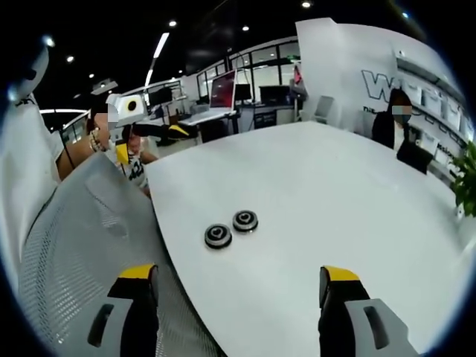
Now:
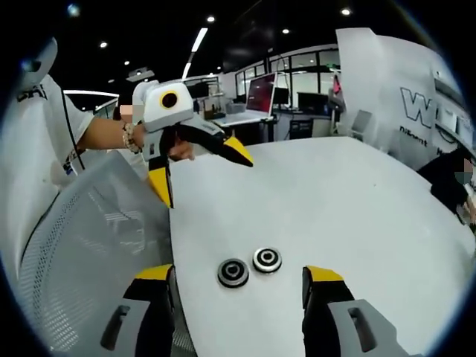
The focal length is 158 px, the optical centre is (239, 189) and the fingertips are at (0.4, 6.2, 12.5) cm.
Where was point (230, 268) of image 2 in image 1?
[214, 231]
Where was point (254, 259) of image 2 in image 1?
[234, 221]
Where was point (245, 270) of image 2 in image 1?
[227, 231]
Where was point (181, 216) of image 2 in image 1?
[164, 201]
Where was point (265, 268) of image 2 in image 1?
[244, 227]
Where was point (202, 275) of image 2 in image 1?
[190, 241]
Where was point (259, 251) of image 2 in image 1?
[236, 214]
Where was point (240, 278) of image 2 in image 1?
[224, 238]
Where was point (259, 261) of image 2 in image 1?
[238, 221]
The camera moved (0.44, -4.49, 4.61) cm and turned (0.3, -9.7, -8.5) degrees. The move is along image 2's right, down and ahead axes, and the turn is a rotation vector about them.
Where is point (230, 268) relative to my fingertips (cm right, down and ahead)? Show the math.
In image 1: (214, 231)
Lens distortion: too large to triangulate
Estimated depth ≈ 19.5 cm
Right of the camera ≈ -1.3 cm
Down from the camera ≈ 10.7 cm
Offset = (right, down, depth) − fingertips = (-1.3, 10.7, 19.5) − (0.4, 6.2, 12.5) = (-1.7, 4.5, 7.0) cm
Between the fingers? no
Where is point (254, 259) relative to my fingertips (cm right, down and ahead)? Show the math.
In image 1: (234, 221)
Lens distortion: too large to triangulate
Estimated depth ≈ 20.9 cm
Right of the camera ≈ 2.1 cm
Down from the camera ≈ 10.1 cm
Offset = (right, down, depth) − fingertips = (2.1, 10.1, 20.9) − (0.4, 6.2, 12.5) = (1.7, 3.9, 8.4) cm
Between the fingers? no
